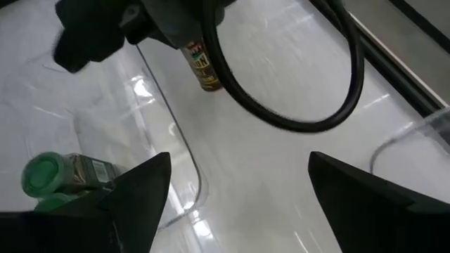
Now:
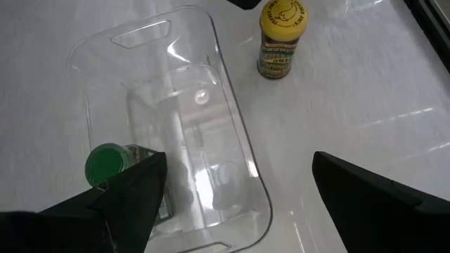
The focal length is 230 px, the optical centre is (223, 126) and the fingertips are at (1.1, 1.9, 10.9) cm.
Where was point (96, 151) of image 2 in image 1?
[35, 159]
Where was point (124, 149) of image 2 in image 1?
[63, 157]
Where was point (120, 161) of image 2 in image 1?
[56, 169]
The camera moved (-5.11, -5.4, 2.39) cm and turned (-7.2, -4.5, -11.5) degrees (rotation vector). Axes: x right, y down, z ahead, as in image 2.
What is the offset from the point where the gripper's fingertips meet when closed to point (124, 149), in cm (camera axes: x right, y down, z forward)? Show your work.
In image 1: (63, 157)
Lens distortion: small
Without the rotation = (63, 157) rotated by (7.2, 4.5, 11.5) degrees = (88, 98)
Disparity in y = 98 - 149 = -51 px
Pixels from centre = 98 - 126 = -28 px
Depth = (focal length * move down - pixels from centre * move ahead) / disparity = (230 * (-5.4) - (-28) * 2.39) / (-51) = (-1242 - (-66.92)) / (-51) = -1175.08 / (-51) = 23.0 cm
Right of the camera = (x - centre x) * depth / focal length = (124 - 223) * 23.0 / 230 = -9.9 cm
Down from the camera = (y - centre y) * depth / focal length = (149 - 126) * 23.0 / 230 = 2.3 cm
Offset = (right, down, depth) - fingertips = (-9.9, 2.3, 23.0) - (1.1, 1.9, 10.9) = (-11.0, 0.4, 12.1) cm
Between the fingers? no
